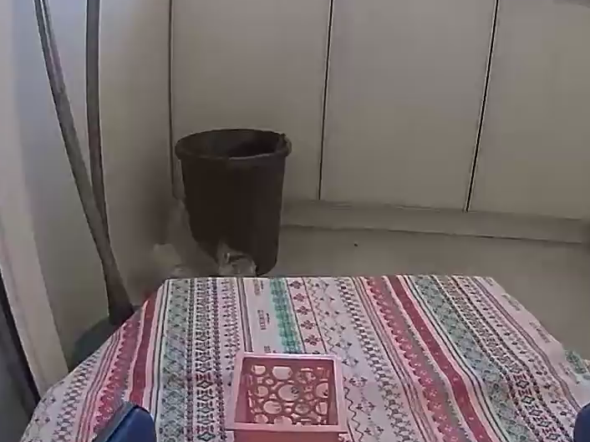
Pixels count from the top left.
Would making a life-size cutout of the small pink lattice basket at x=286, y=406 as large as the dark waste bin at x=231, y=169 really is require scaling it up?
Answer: yes
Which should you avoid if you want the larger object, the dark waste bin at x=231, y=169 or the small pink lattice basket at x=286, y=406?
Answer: the small pink lattice basket
